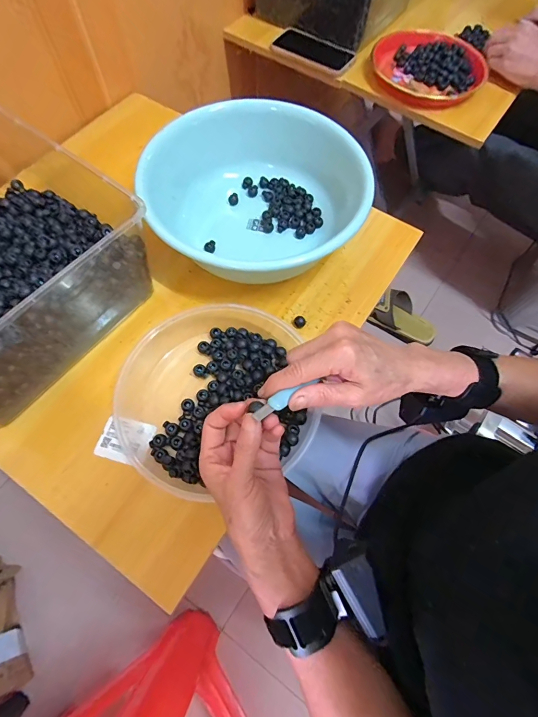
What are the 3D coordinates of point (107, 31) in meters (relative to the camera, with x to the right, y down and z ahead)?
(-0.263, -0.533, 0.615)

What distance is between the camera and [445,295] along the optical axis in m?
1.096

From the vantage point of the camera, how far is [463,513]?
0.417 meters

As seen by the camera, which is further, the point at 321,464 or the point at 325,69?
the point at 325,69

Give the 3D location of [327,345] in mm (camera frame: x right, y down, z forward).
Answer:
(48, -11, 306)

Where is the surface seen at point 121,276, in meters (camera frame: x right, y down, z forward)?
(-0.173, -0.096, 0.440)

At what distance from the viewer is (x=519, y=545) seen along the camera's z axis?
1.265ft

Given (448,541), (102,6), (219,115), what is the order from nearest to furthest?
(448,541) < (219,115) < (102,6)

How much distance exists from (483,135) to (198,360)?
666 mm

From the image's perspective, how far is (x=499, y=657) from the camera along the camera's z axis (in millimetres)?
336

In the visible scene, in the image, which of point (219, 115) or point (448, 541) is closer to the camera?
point (448, 541)

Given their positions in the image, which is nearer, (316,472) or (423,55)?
(316,472)

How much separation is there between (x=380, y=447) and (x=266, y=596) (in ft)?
0.892

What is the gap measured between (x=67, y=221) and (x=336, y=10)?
2.193ft

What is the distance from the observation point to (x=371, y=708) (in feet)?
0.887

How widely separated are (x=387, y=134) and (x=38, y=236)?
107.2 centimetres

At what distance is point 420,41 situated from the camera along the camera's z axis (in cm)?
73.8

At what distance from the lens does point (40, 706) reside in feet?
2.446

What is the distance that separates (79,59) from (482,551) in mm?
889

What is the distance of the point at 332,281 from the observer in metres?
0.533

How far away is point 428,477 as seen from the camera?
444mm

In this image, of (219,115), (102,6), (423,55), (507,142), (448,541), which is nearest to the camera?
(448,541)

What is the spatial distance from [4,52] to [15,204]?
209 mm
